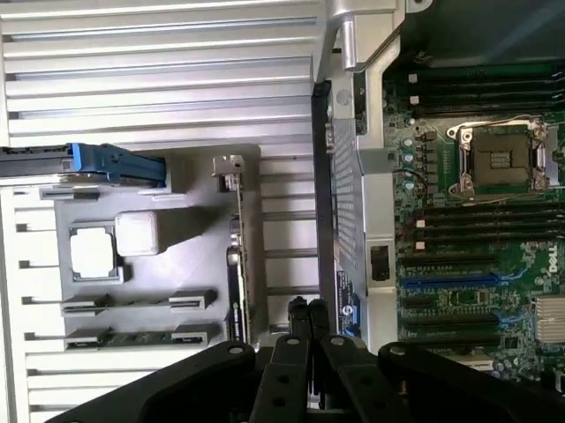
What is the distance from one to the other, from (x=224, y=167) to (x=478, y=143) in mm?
253

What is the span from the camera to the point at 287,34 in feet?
1.178

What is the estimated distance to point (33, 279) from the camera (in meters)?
0.373

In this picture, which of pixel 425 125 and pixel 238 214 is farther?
pixel 425 125

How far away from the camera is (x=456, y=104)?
33.4cm

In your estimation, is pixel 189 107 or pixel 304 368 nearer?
pixel 304 368

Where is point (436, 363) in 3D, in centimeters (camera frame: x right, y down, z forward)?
(4.3, 4.1, 9.5)

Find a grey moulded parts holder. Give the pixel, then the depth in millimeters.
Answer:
(190, 229), 313 millimeters

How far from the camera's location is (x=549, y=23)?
0.834ft

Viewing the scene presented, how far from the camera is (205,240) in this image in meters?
0.355

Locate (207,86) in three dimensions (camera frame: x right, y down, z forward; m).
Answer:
(-0.078, -0.135, 0.364)

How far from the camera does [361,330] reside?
211 mm

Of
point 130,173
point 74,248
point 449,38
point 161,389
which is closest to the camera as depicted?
point 161,389

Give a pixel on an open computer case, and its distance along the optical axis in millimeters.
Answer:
(353,202), 220 millimeters

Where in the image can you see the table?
(158,71)

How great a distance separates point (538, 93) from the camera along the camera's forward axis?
1.089 feet

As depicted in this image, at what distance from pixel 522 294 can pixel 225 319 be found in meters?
0.298

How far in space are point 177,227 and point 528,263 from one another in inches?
13.19

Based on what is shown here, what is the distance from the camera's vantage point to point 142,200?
0.355m

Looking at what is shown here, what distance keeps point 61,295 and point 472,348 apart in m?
0.431
